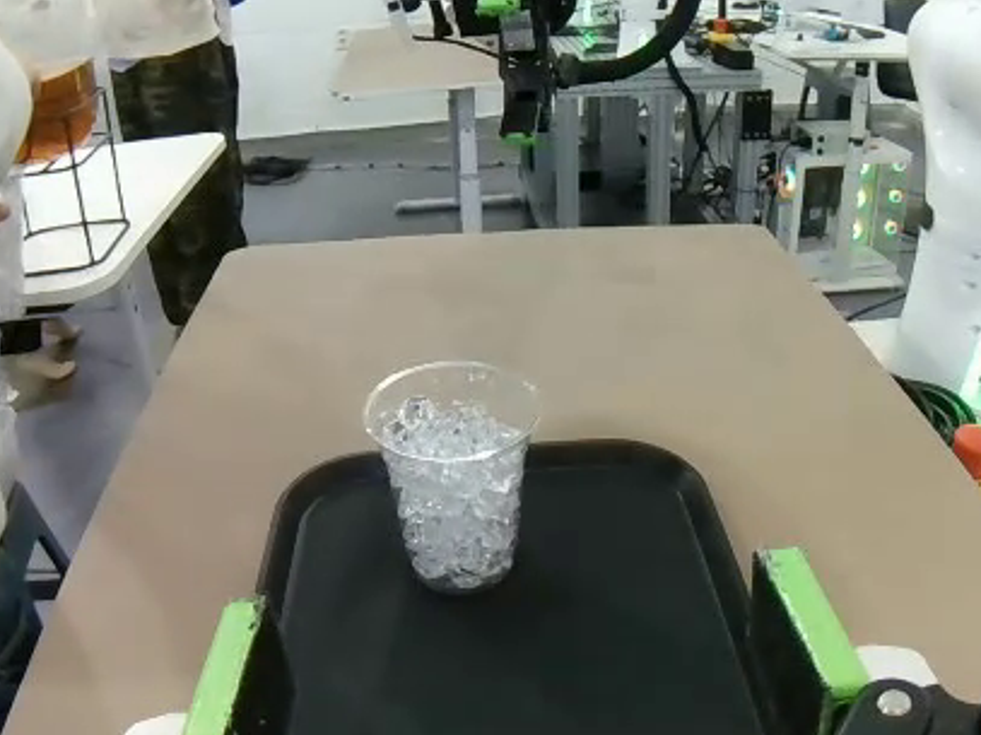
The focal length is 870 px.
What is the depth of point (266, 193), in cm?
369.1
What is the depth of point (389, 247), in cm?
89.7
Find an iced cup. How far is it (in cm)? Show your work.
Location: (449, 425)
Edge pixels: (450, 362), (450, 591)
Apparent size = 591 - 362 = 229 px
Physical size ~ 12.6 cm
Distance from the camera = focal length * physical size / apparent size = 870 * 12.6 / 229 = 47.9 cm
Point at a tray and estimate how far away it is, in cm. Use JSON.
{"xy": [553, 721], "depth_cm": 39.3}
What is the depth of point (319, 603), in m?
0.459
